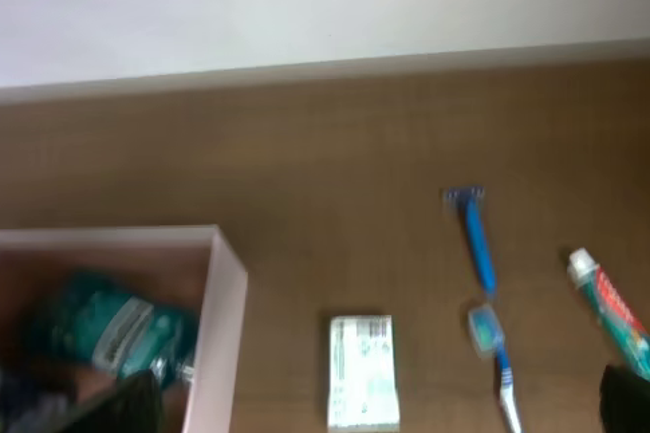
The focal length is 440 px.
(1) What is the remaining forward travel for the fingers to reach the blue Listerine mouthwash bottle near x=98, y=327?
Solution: 224 millimeters
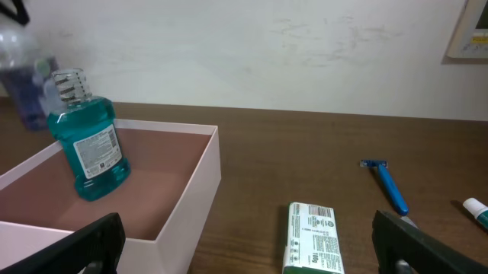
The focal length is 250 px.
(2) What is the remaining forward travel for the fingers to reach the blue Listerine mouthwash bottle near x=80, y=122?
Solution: 209 millimeters
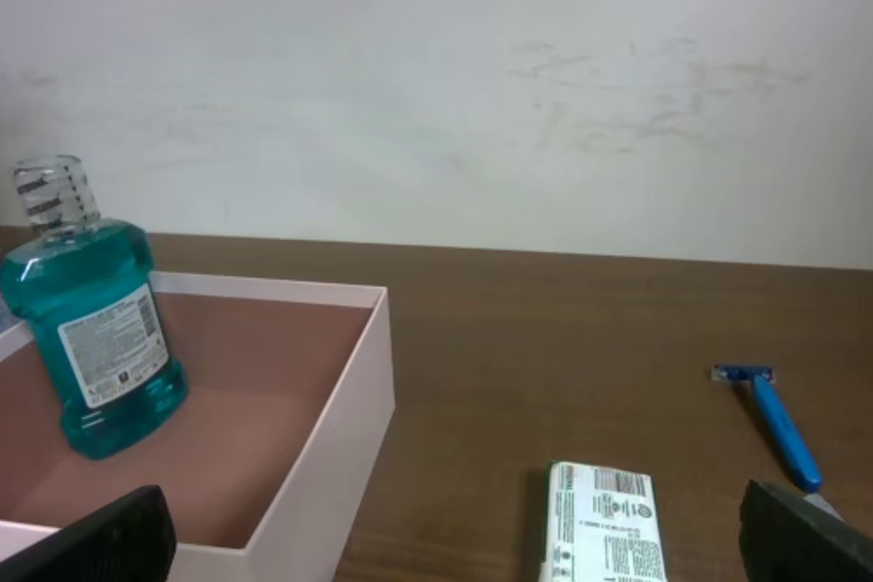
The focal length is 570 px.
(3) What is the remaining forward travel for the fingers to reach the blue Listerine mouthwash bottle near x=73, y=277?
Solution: 209 millimeters
